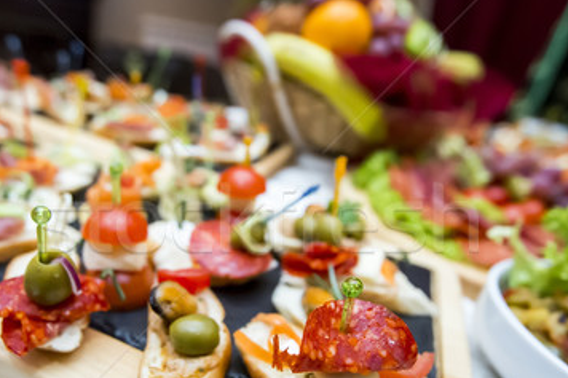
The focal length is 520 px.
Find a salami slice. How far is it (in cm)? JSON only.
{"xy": [350, 343], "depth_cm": 20.5}
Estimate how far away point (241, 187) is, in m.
0.317
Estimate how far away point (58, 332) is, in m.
0.237
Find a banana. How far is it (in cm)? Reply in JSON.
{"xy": [329, 82], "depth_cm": 44.2}
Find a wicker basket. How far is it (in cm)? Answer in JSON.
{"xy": [284, 99], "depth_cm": 46.9}
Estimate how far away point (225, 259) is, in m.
0.291
